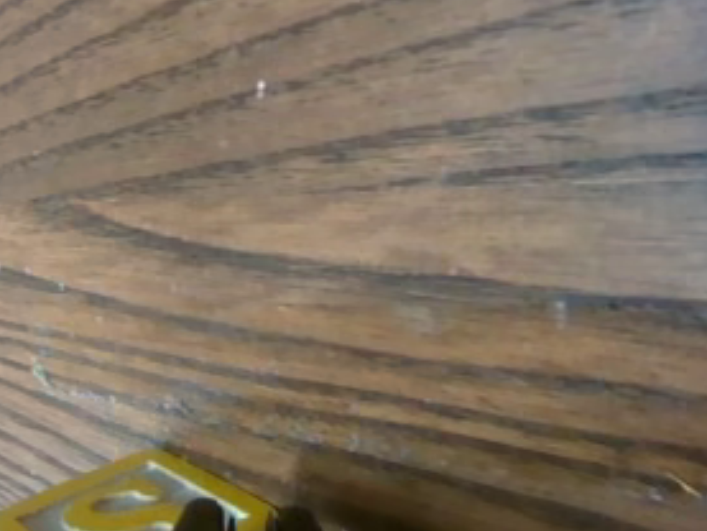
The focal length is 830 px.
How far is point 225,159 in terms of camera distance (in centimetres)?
10.6

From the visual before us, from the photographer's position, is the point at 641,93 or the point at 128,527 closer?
the point at 641,93

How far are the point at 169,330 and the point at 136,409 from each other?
0.061ft

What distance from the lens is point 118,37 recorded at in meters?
0.117

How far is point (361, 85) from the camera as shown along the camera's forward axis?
0.294 feet

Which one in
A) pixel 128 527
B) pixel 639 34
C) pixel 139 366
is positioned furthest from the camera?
pixel 139 366

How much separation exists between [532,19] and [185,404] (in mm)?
75

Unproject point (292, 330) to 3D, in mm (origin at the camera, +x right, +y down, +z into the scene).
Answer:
(-8, 8, 104)

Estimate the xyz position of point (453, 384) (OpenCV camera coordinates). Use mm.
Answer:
(10, 12, 89)

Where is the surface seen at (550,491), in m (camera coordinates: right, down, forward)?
(0.019, 0.022, 0.084)

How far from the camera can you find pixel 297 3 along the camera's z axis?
94 millimetres

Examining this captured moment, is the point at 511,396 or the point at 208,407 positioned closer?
the point at 511,396

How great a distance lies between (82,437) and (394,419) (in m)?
0.074

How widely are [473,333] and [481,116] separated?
0.022m

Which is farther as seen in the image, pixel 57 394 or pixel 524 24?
pixel 57 394

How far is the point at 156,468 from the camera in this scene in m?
0.123

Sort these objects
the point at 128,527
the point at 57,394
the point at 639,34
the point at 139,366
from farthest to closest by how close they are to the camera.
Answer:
1. the point at 57,394
2. the point at 139,366
3. the point at 128,527
4. the point at 639,34

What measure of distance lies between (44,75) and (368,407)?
0.259ft

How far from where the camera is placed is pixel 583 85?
7.4cm

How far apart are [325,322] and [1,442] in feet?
0.346

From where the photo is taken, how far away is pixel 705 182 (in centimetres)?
6.9

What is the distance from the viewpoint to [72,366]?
0.143 m

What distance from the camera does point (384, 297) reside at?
9.3 centimetres
